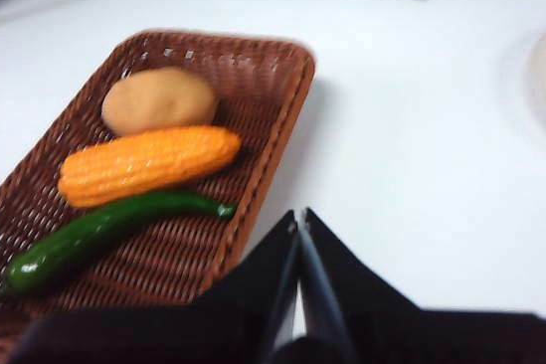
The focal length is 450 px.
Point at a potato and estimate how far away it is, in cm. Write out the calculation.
Location: (158, 99)
Opposite edges: (101, 107), (213, 92)
Size in pixels = √((213 - 101)² + (107 - 92)²) = 113 px
Real size ≈ 9.0 cm
Distance from the camera = focal length × real size / size in pixels = 450 × 9.0 / 113 = 35.8 cm
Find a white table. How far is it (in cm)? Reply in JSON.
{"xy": [433, 176], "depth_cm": 37.1}
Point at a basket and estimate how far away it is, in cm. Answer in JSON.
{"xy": [263, 87], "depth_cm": 42.3}
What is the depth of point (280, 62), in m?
0.40
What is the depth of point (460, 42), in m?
0.48
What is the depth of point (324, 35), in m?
0.52
